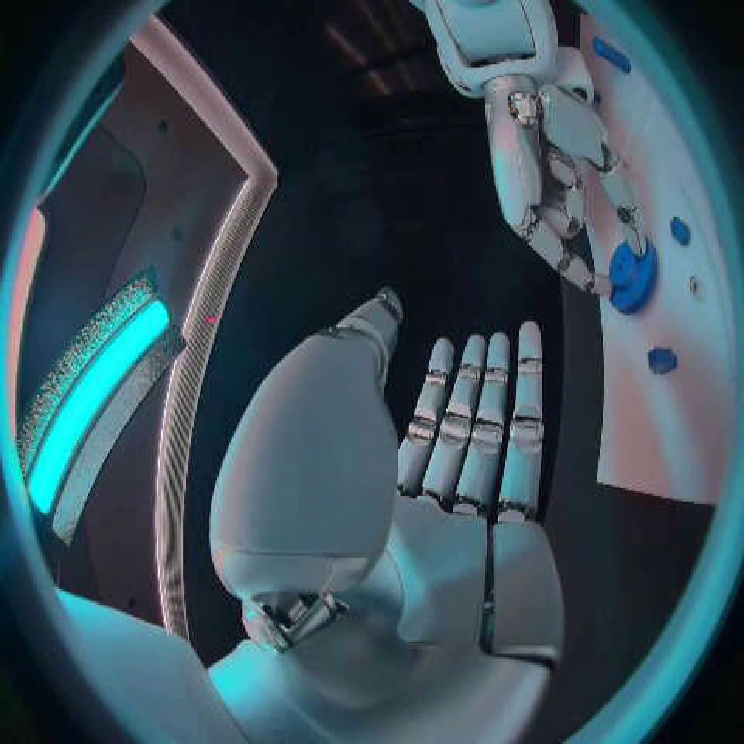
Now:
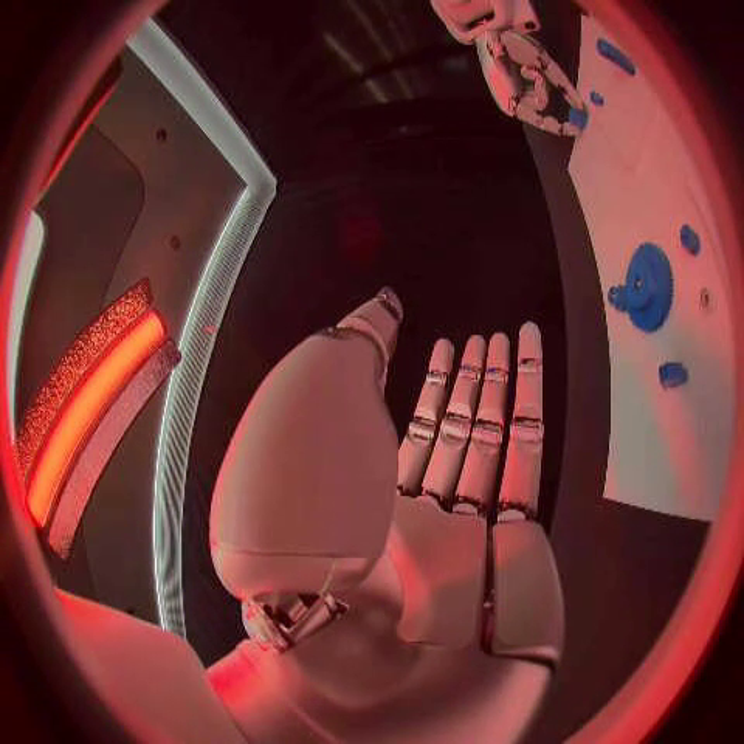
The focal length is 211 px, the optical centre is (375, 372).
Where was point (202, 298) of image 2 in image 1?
[203, 289]
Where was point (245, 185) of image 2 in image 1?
[247, 176]
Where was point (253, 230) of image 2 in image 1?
[254, 221]
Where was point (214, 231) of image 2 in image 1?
[216, 223]
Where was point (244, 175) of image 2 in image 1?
[245, 167]
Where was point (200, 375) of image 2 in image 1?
[202, 366]
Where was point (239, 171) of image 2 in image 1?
[240, 162]
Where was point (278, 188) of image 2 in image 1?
[279, 179]
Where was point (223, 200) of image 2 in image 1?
[225, 192]
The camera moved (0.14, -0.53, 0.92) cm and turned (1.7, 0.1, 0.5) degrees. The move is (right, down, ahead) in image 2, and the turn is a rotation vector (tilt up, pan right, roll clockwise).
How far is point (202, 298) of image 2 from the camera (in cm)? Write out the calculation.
Match in image 1: (203, 289)
Lens distortion: too large to triangulate
Estimated depth ≈ 104.4 cm
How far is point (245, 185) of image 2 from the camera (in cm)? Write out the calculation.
Match in image 1: (247, 176)
Lens distortion: too large to triangulate
Estimated depth ≈ 121.7 cm
